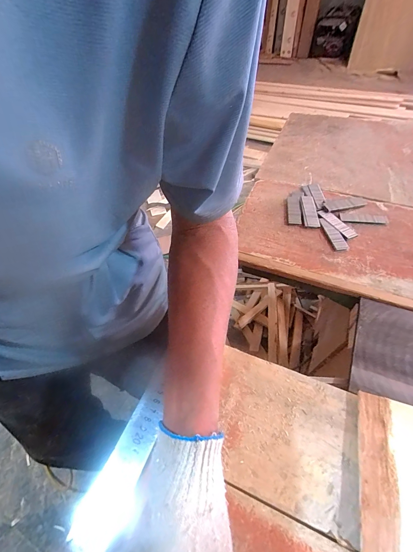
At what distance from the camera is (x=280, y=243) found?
509 millimetres

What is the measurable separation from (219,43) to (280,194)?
0.473 metres

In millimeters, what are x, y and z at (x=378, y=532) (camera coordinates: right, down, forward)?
(162, 240, 256)

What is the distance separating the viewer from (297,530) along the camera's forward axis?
26.8cm

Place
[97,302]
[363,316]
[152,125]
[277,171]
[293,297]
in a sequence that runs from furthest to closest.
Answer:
[293,297], [277,171], [363,316], [97,302], [152,125]

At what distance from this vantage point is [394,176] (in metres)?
0.652

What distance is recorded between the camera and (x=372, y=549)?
25.2 centimetres

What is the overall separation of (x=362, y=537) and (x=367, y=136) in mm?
880

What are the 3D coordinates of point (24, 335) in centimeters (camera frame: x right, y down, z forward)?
(-22.0, 7.1, 33.1)

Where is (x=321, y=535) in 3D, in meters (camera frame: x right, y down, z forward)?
(0.110, 0.250, 0.264)

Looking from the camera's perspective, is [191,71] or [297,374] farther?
[297,374]

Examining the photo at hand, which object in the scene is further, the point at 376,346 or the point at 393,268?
the point at 393,268

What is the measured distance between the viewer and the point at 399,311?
0.407 meters

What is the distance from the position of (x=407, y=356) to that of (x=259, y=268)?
242 millimetres

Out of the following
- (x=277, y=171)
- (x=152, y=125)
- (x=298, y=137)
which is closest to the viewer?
(x=152, y=125)

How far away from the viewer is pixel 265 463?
308 mm

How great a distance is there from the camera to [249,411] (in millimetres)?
342

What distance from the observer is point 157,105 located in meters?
0.177

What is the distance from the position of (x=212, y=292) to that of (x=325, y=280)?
0.242m

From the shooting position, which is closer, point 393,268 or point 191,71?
point 191,71

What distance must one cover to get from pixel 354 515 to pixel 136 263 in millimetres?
370

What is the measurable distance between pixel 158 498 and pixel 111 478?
0.091m

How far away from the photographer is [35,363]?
1.293 feet
